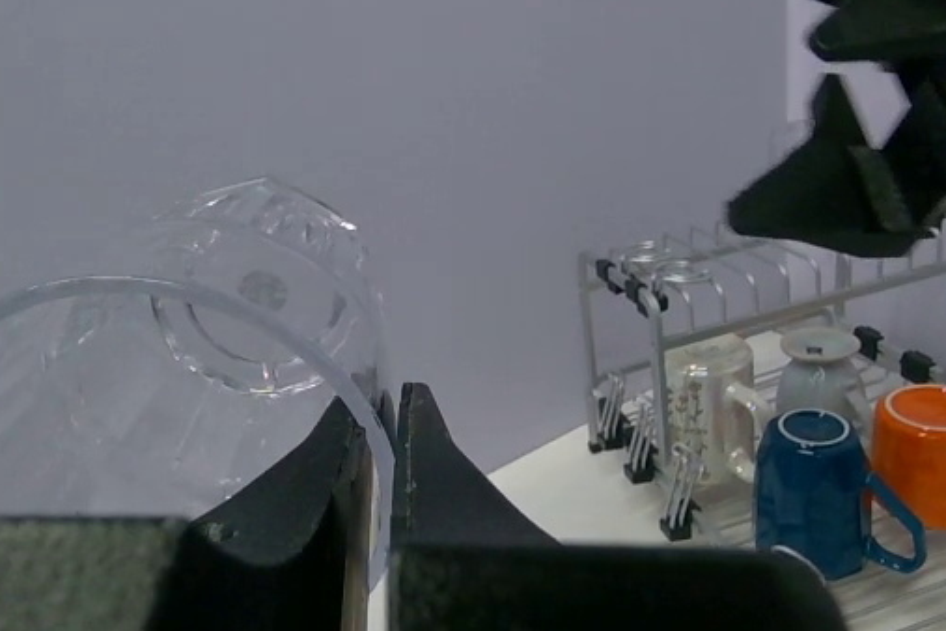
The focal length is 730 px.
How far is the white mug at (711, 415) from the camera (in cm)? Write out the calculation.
Actual span: about 7.9 cm
Edges: (671, 428), (764, 399)
Span in pixels = sqrt((764 - 671)^2 + (428 - 399)^2) = 97 px
Distance = focal length * actual span / span in pixels = 730 * 7.9 / 97 = 59.5 cm
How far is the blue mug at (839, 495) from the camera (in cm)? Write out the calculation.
Actual span: about 12.2 cm
Edges: (839, 417), (839, 577)
Span in pixels = 577 - 417 = 160 px
Distance = focal length * actual span / span in pixels = 730 * 12.2 / 160 = 55.7 cm
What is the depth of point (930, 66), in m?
0.320
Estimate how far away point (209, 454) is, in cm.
16.5
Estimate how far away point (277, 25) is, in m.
0.593
